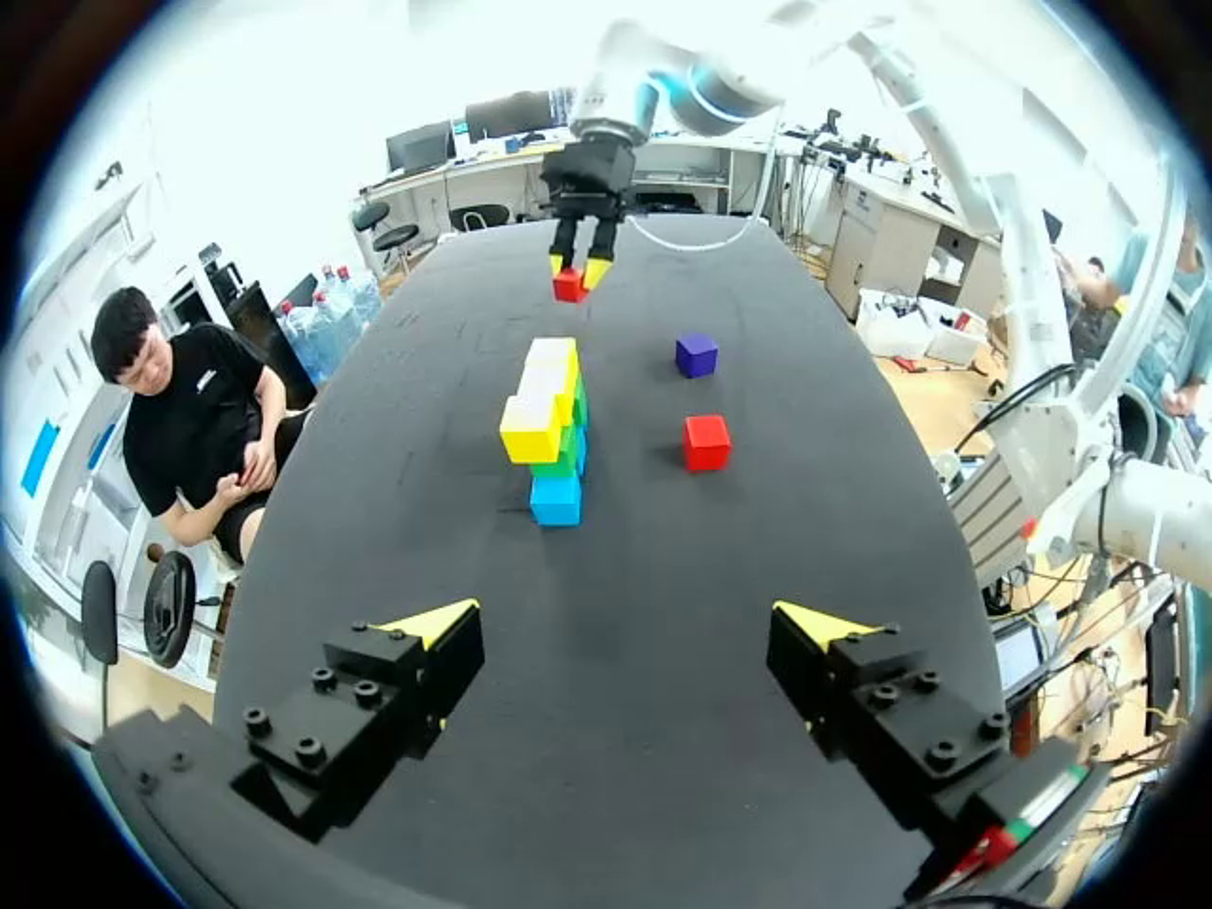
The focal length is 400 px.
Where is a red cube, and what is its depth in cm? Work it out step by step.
Position in the image: (705, 434)
Endpoints: (707, 415), (707, 470)
Apparent span = 470 − 415 = 55 px
Actual span ≈ 4.3 cm
Depth = focal length × actual span / apparent span = 400 × 4.3 / 55 = 31.3 cm
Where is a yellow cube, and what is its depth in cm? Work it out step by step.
Position in the image: (527, 421)
Endpoints: (530, 398), (530, 463)
Apparent span = 463 − 398 = 65 px
Actual span ≈ 3.9 cm
Depth = focal length × actual span / apparent span = 400 × 3.9 / 65 = 24.0 cm
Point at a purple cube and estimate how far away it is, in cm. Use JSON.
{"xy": [695, 349], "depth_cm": 36.0}
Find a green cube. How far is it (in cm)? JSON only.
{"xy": [565, 463], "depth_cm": 26.3}
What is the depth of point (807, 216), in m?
2.16
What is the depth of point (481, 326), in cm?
45.7
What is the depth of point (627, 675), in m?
0.22
